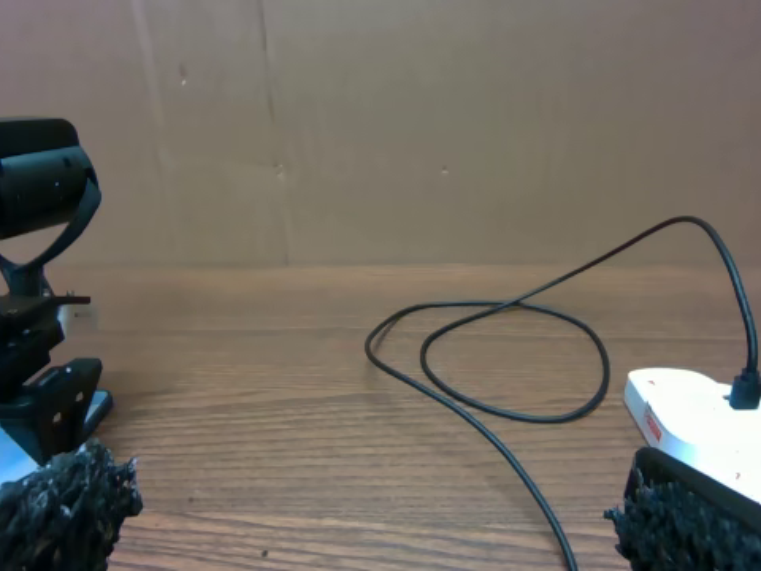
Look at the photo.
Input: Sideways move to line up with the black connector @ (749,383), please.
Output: 212 mm to the right or so.
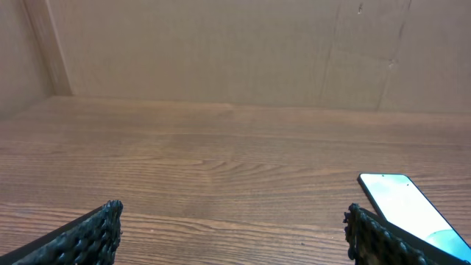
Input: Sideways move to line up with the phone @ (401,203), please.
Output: 221 mm to the right or so.
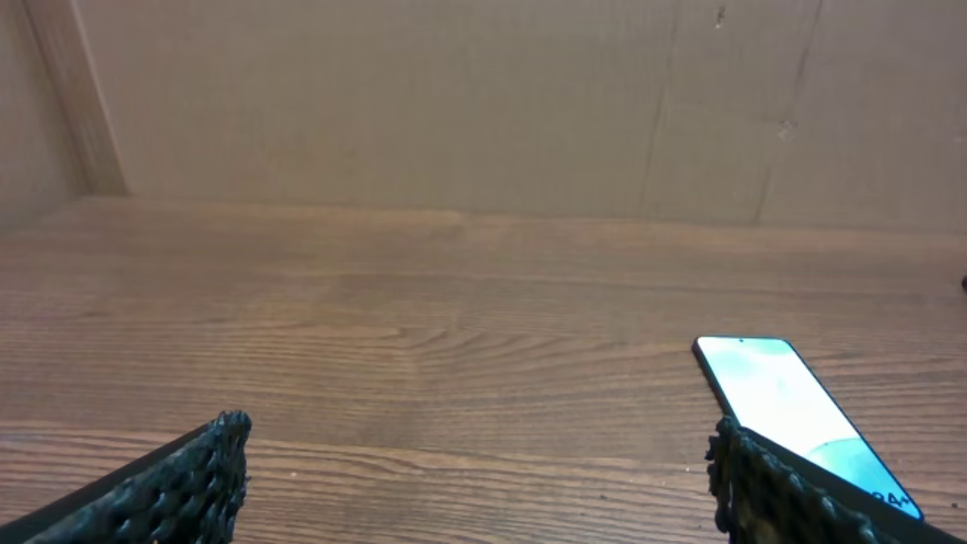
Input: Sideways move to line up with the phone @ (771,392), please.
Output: 198 mm to the right or so.
